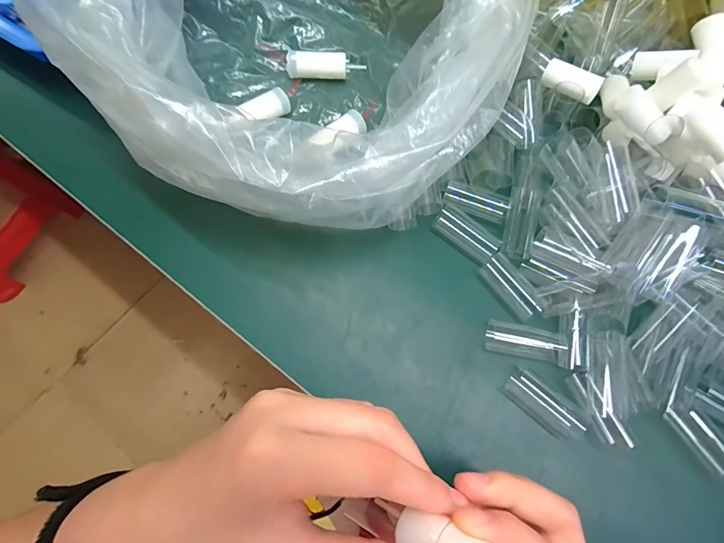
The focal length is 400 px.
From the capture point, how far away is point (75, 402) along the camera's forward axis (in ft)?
3.27

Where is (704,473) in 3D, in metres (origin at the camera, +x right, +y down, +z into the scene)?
(0.218, 0.128, 0.246)

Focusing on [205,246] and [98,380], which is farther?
[98,380]

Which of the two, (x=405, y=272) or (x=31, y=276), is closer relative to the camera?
(x=405, y=272)

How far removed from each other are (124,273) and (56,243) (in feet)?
0.59

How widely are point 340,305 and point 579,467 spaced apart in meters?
0.19

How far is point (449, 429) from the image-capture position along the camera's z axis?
256mm

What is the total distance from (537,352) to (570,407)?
0.130 feet

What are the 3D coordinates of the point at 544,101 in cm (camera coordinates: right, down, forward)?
(14.1, -13.1, 29.9)

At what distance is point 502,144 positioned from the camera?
30.2cm

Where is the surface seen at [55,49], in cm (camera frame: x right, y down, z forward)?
(-17.0, -12.3, 22.5)

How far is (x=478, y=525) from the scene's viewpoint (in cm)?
14.1

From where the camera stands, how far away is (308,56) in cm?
32.4

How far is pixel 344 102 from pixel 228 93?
98 millimetres

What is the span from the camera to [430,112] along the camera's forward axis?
22.7 cm

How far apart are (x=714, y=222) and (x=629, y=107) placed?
98mm

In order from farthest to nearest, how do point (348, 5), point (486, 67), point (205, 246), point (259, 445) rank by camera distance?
1. point (348, 5)
2. point (205, 246)
3. point (486, 67)
4. point (259, 445)

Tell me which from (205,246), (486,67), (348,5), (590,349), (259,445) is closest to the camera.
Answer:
(259,445)

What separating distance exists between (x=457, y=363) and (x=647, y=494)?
141 mm

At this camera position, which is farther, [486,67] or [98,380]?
[98,380]

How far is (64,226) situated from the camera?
103.3cm

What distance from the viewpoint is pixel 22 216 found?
989 mm

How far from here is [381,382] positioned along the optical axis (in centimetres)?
26.5
